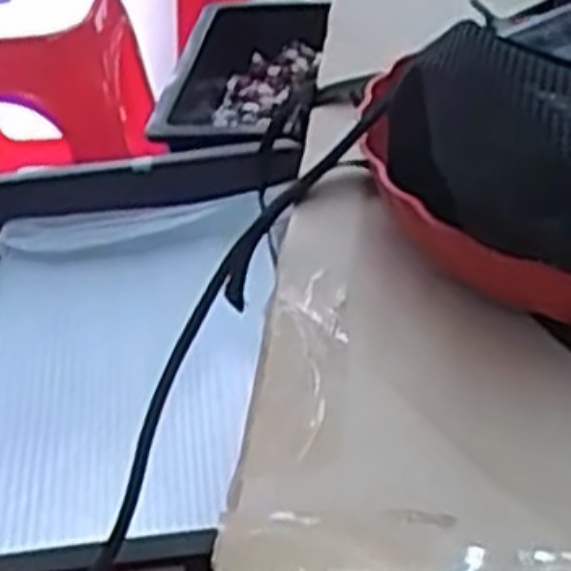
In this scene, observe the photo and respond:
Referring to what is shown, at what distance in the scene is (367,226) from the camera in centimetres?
55.5

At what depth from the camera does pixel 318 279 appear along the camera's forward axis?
1.688 feet

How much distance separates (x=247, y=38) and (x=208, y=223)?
35.4 centimetres

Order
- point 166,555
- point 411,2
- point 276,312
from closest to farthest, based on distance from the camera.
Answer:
point 276,312, point 166,555, point 411,2

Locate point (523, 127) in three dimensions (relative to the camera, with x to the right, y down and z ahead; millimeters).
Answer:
(86, -57, 417)

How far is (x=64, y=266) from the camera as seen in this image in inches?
37.99

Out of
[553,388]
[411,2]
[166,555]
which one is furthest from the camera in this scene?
[411,2]

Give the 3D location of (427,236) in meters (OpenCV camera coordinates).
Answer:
(0.058, -0.020, 0.471)

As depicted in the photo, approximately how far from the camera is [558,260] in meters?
0.427

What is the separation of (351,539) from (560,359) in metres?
0.127

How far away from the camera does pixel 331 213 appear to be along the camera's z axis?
0.563 m

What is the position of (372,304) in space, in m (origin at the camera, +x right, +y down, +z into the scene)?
(0.038, 0.008, 0.502)

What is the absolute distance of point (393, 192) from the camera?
18.80 inches

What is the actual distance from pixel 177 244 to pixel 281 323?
440mm

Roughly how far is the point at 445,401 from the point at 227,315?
36.1 centimetres

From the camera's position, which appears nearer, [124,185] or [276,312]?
[276,312]

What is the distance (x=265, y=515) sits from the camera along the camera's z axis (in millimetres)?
407

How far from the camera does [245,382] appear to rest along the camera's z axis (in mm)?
806

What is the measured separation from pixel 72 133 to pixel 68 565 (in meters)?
0.873

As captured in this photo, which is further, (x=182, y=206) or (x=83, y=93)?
(x=83, y=93)

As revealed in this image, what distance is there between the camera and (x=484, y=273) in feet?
1.527

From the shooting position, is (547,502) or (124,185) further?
(124,185)
